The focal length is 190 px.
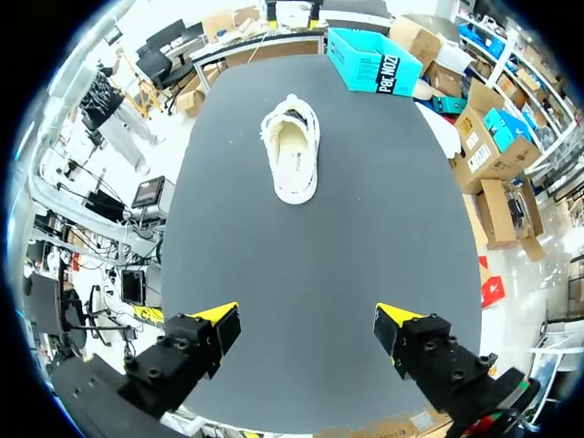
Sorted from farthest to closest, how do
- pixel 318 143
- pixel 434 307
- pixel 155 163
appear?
pixel 155 163, pixel 318 143, pixel 434 307

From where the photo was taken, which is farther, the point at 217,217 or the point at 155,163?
the point at 155,163

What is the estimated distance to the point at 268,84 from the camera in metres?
0.477

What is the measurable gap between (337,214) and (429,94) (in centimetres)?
185.6

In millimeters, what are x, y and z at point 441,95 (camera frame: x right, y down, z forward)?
(1212, -1213, 1031)

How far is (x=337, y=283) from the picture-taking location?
0.304 meters

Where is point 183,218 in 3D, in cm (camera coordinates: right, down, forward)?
(-25.8, -3.0, 35.3)

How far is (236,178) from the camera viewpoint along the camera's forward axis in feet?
1.220

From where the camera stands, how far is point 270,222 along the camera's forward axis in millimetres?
340

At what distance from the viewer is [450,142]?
1.012 meters

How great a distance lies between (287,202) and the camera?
34.5 cm

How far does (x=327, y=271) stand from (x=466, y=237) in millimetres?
326

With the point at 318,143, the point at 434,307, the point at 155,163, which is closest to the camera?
the point at 434,307

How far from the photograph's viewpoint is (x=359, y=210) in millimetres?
339

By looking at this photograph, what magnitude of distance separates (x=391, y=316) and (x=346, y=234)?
0.828 feet

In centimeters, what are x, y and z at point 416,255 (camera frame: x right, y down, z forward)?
(20.7, 4.2, 30.9)

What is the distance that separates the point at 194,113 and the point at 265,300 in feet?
7.138

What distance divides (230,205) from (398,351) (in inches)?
14.15

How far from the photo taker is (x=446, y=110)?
1047 mm

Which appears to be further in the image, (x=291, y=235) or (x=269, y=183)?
(x=269, y=183)

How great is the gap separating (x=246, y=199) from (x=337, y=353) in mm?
323

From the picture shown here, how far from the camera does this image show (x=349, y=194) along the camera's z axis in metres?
0.348

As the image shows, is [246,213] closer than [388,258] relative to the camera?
No
